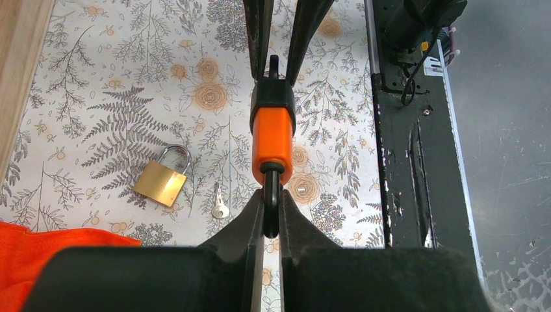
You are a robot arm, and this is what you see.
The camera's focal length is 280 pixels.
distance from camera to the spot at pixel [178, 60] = 37.9 centimeters
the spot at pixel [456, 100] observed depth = 43.7 centimeters
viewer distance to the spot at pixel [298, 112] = 38.8 centimeters
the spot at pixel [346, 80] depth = 41.5 centimeters
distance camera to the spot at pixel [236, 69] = 39.0 centimeters
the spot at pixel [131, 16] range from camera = 38.5 centimeters
